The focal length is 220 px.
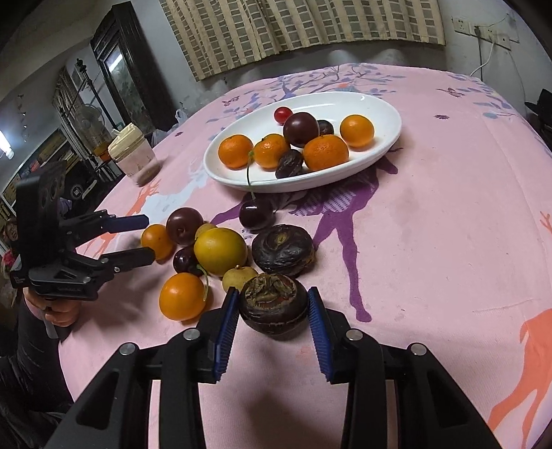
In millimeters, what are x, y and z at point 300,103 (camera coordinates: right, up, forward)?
(42, 208, 339)

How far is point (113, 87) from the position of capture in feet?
4.02

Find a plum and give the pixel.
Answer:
(185, 226)

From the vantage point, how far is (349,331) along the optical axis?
7.6cm

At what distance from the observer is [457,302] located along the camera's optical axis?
0.10 m

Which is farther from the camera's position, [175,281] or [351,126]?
[351,126]

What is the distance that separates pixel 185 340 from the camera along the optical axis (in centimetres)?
7.1

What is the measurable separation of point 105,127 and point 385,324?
107.24 inches

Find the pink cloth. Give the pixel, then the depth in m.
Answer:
[433,244], 0.130 m

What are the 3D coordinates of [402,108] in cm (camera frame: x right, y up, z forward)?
(20.8, 19.4, 28.6)

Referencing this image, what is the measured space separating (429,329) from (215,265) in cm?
14.9

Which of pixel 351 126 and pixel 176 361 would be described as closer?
pixel 176 361

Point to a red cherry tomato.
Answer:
(282, 113)

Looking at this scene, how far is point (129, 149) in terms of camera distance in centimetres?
33.9

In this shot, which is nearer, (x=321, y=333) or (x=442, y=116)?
(x=321, y=333)

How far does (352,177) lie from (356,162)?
41 mm

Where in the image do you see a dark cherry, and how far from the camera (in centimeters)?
[184, 260], 16.6 centimeters

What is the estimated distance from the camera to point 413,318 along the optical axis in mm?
103

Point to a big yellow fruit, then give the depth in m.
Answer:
(220, 251), 0.153 m

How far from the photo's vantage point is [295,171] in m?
0.20

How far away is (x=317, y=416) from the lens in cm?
8.3

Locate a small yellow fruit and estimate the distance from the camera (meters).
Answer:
(238, 277), 0.142 meters

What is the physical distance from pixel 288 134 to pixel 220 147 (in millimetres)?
92
